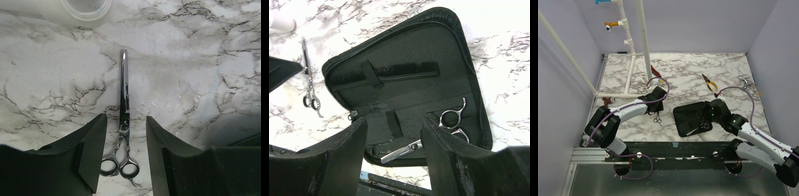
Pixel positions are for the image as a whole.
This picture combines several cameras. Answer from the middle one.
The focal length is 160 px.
How far would the fingers have to move in a straight line to touch the comb at pixel (403, 72)?
a: 3.5 inches b: 5.8 inches
a: 3.5 inches

Where is the open black case at pixel (403, 94) left-right relative to the gripper fingers, and how far?
Right 0.4 inches.

Along the approach axis only, how far from the fingertips to the open black case at pixel (403, 94)?
a: 4.6 inches b: 1.2 inches c: 1.9 inches d: 3.0 inches
d: 3.0 inches

